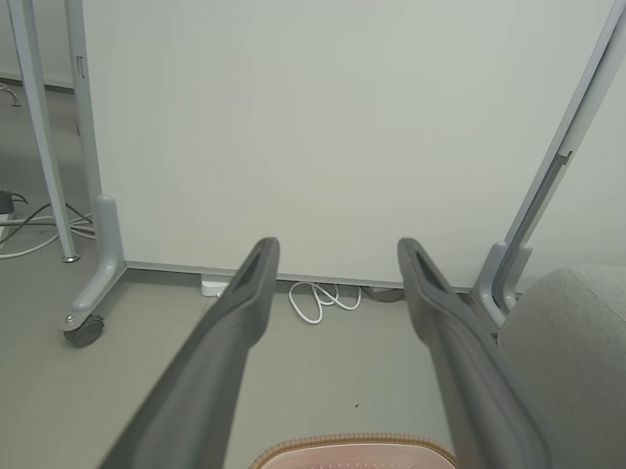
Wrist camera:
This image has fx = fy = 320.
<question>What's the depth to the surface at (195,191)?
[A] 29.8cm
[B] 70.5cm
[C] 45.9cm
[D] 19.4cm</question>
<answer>B</answer>
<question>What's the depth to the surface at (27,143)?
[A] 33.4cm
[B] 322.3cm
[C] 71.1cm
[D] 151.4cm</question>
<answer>D</answer>
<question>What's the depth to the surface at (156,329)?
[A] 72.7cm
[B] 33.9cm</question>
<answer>A</answer>
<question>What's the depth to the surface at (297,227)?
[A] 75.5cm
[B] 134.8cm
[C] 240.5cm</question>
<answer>A</answer>
